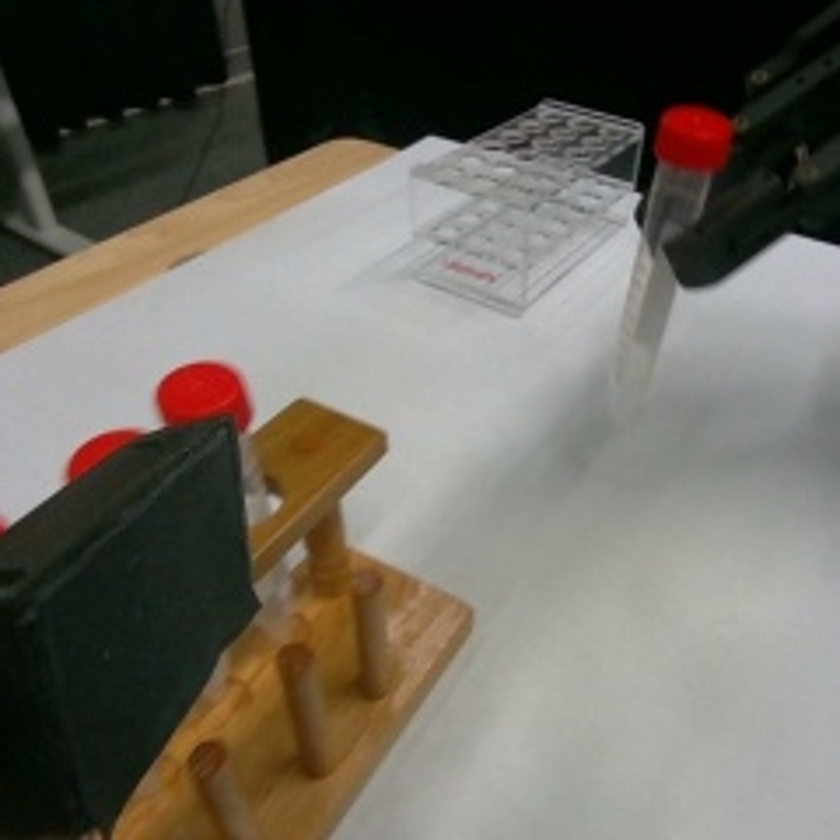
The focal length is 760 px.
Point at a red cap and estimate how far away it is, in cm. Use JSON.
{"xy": [694, 131], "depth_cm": 21.6}
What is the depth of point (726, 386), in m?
0.416
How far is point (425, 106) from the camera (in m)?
1.270
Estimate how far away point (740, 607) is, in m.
0.303
